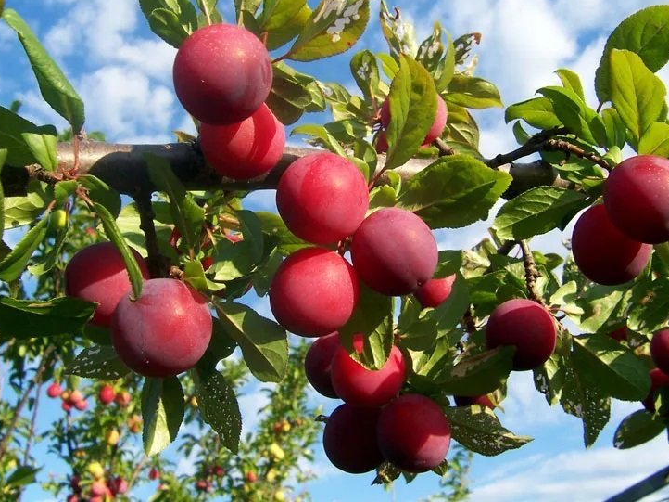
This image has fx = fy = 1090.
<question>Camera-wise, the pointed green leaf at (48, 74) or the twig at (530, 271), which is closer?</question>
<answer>the pointed green leaf</answer>
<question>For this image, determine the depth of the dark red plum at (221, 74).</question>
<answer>407 mm</answer>
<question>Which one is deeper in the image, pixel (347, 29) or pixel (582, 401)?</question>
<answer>pixel (582, 401)</answer>
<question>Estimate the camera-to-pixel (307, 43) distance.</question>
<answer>458 mm</answer>
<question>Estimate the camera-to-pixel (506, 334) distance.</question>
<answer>525 mm</answer>
